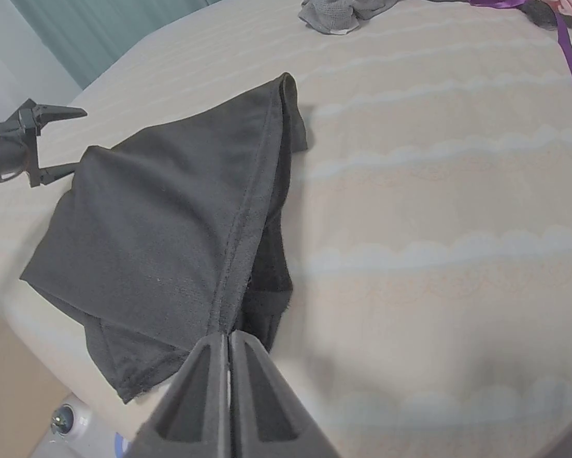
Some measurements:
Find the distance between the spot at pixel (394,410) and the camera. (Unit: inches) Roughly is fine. That's 4in.
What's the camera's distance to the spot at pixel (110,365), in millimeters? About 134mm from the camera.
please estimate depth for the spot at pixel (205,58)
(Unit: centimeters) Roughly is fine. Roughly 44cm.
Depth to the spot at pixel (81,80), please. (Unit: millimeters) Somewhere near 1802mm.
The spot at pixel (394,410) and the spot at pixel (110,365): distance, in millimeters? Just about 155mm.
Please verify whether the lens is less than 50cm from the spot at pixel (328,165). Yes
